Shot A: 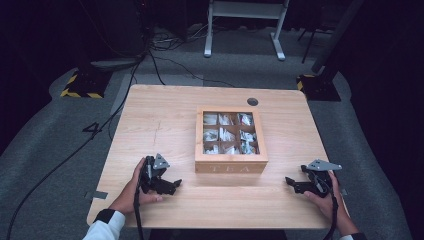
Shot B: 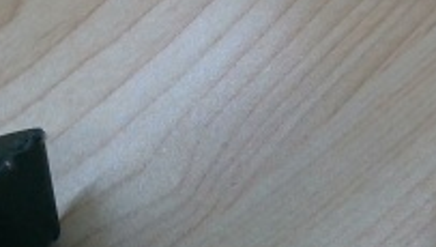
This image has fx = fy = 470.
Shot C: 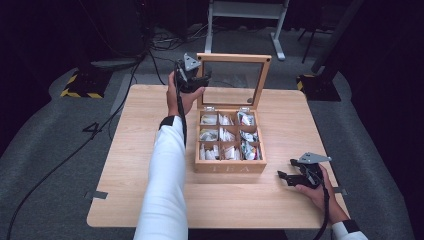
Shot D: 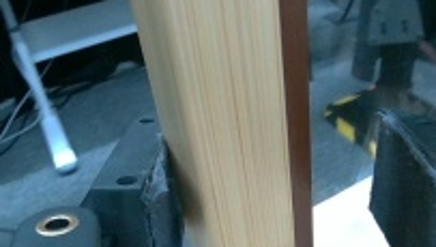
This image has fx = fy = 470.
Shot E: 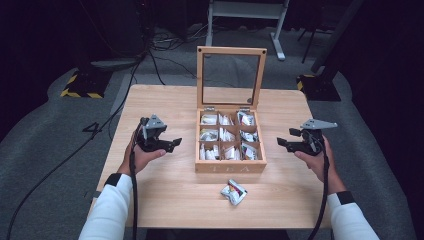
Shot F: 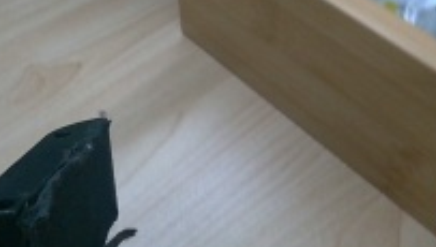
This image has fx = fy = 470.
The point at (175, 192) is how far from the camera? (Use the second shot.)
Approx. 9.8 cm
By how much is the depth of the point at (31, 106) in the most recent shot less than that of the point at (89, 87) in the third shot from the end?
187.3 cm
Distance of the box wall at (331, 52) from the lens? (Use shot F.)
Approx. 17.8 cm
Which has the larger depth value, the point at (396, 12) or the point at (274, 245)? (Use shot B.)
The point at (396, 12)
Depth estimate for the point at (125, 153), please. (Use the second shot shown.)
Approx. 10.2 cm
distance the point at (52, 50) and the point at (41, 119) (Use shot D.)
Approx. 26.3 cm
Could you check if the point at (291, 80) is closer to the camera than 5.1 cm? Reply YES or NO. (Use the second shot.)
NO
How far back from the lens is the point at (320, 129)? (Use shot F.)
Approx. 21.1 cm
